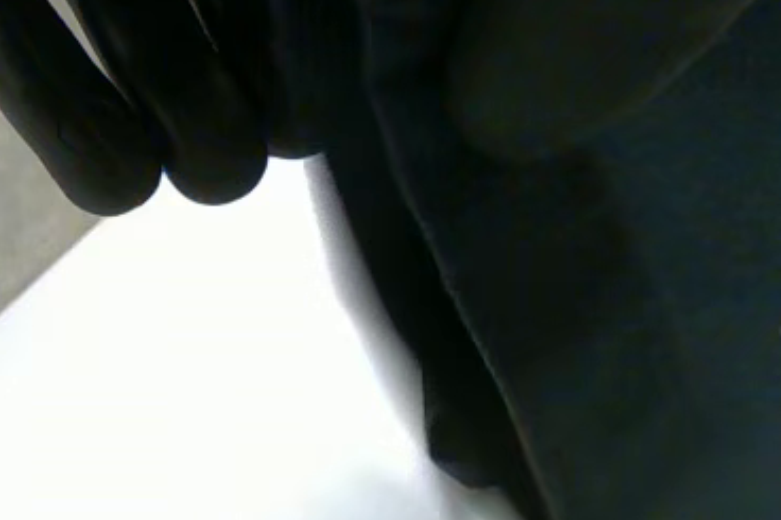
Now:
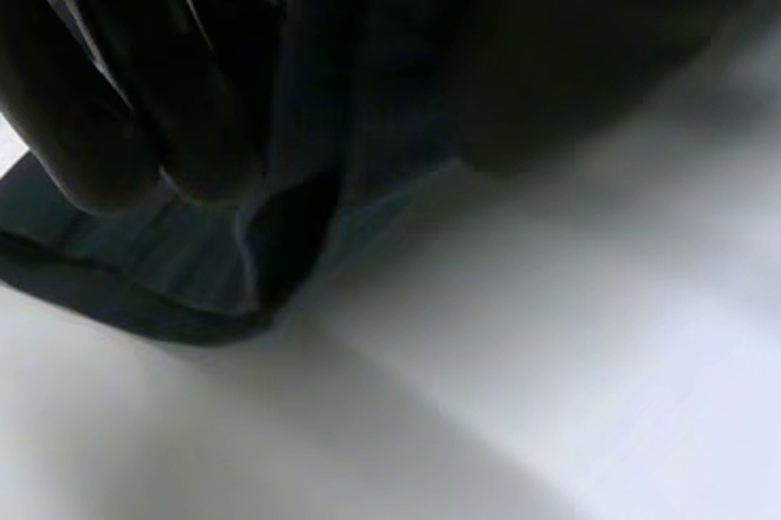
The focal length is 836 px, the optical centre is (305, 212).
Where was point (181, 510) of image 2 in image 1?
out of view
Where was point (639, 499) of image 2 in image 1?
out of view
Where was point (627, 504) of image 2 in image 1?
out of view
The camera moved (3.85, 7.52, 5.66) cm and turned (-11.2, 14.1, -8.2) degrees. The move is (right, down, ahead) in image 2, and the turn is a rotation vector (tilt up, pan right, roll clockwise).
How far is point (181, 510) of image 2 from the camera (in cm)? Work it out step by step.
Match in image 1: out of view, so can't triangulate
Estimated depth ≈ 20.3 cm
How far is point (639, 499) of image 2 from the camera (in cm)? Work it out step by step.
Match in image 1: out of view, so can't triangulate
Estimated depth ≈ 17.6 cm
